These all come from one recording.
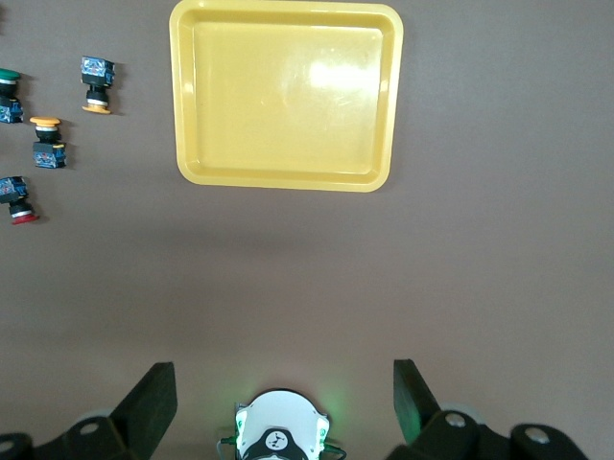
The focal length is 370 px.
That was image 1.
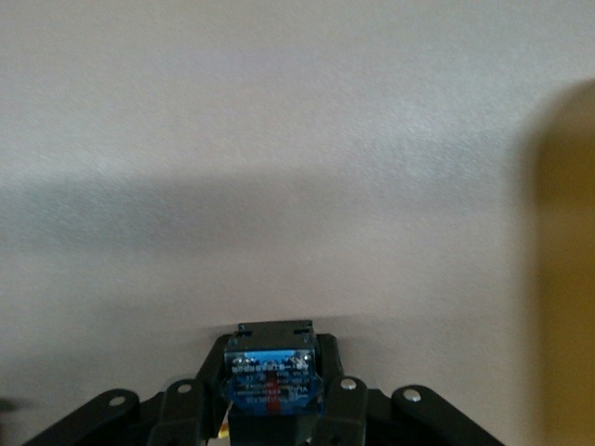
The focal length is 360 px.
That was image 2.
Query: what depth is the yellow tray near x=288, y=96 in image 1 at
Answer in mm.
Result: roughly 572 mm
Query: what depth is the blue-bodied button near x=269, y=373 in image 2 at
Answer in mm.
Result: roughly 125 mm
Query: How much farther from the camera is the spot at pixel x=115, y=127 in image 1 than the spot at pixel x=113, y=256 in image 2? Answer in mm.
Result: 452 mm
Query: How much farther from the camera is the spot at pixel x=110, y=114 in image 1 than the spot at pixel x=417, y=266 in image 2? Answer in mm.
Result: 444 mm
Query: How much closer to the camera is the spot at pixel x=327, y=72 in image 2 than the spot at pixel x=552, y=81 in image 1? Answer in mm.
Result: 403 mm
